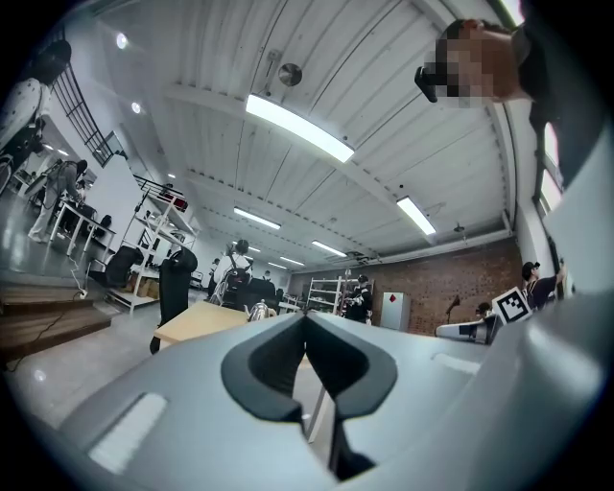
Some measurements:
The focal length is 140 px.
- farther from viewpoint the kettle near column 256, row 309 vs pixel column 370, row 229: pixel column 370, row 229
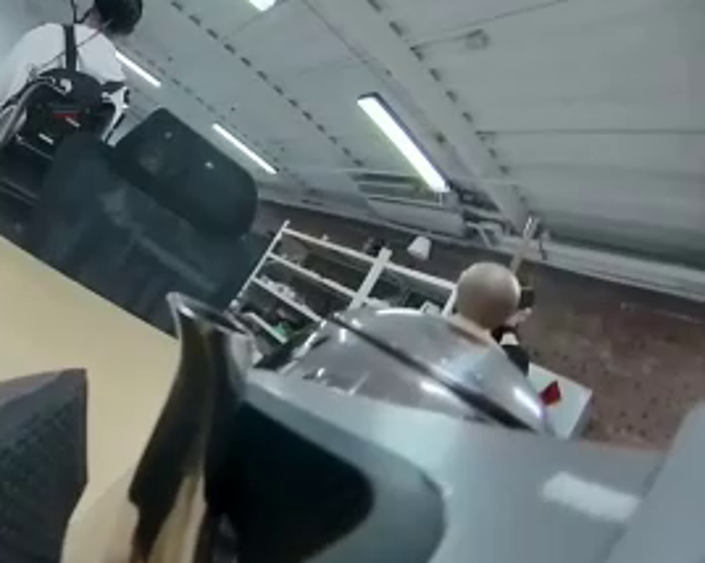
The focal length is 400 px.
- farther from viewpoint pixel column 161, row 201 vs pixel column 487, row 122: pixel column 487, row 122
